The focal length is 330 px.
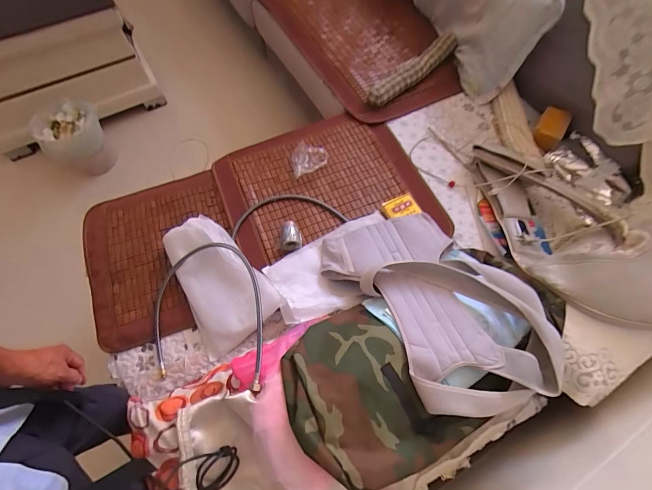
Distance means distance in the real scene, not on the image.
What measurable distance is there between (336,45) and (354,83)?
0.731ft

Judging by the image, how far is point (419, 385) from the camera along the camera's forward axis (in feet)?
1.974

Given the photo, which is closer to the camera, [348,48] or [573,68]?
[573,68]

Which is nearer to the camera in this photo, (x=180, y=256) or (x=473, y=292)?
(x=473, y=292)

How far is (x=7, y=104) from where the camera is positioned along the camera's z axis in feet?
4.711

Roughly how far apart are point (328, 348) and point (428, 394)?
0.657ft

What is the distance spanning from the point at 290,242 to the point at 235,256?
146 mm

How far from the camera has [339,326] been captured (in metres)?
0.693

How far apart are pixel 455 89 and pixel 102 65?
154.4 centimetres

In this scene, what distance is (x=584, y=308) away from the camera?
69.9 cm

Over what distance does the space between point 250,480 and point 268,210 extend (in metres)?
0.638

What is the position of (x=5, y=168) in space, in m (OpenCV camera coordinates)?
(-1.501, -0.357, 1.538)

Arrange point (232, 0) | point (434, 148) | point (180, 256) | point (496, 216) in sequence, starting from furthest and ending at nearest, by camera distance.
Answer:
1. point (232, 0)
2. point (434, 148)
3. point (496, 216)
4. point (180, 256)

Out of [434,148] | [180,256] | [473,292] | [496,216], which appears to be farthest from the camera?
[434,148]

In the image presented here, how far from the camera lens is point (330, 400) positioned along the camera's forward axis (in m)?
0.581

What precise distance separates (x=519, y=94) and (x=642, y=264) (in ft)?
2.159

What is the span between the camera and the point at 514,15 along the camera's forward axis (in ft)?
3.220

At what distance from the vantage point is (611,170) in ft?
3.241

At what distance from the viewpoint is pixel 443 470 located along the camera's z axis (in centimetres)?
68.8

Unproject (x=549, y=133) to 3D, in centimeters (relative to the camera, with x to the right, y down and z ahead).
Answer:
(68.8, -34.4, 101.3)

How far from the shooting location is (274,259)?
891 millimetres

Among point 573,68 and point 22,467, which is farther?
point 573,68

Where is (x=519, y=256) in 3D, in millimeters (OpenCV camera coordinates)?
(484, 29, 820)
